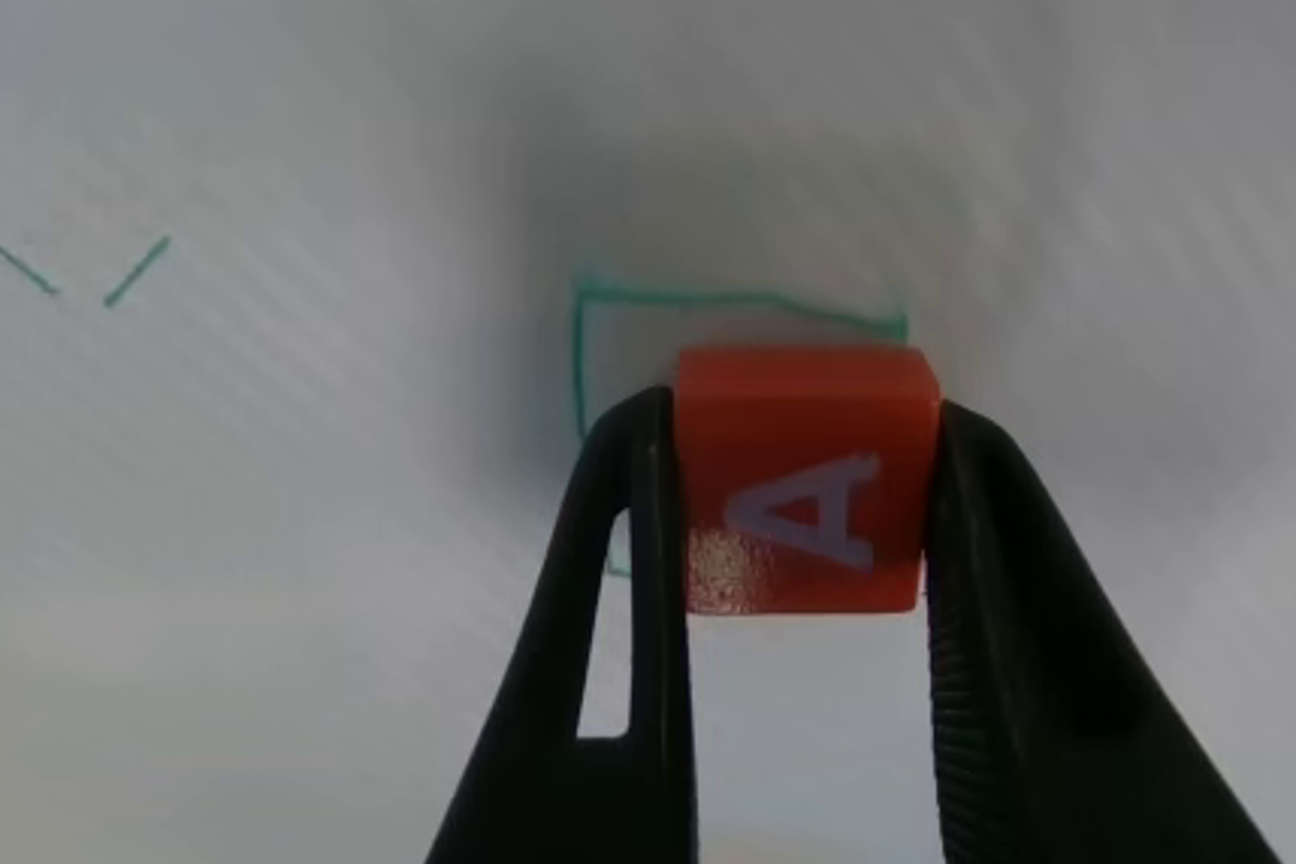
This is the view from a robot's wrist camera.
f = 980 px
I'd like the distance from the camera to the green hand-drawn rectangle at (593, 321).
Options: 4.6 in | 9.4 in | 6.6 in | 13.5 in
4.6 in
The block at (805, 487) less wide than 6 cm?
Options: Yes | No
Yes
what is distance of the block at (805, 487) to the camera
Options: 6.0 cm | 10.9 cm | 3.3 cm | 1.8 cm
10.9 cm
